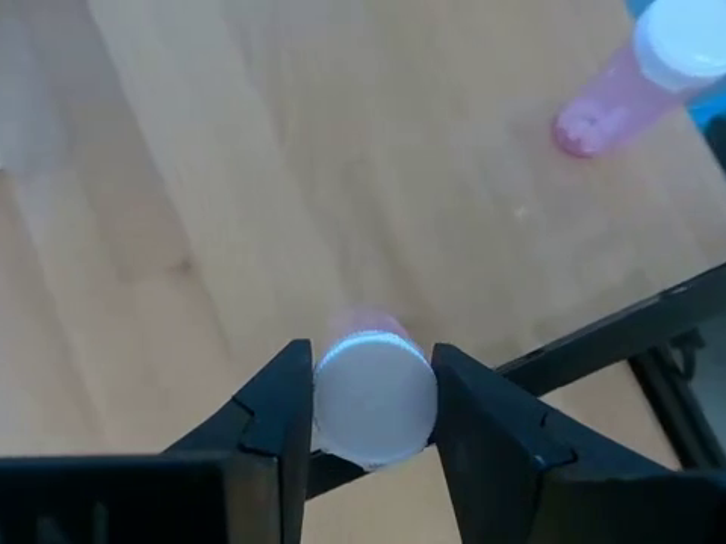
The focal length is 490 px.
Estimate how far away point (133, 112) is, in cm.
19.1
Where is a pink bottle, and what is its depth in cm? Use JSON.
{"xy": [687, 46], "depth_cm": 12.6}
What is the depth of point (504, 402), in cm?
7.4
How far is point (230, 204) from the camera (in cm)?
18.6
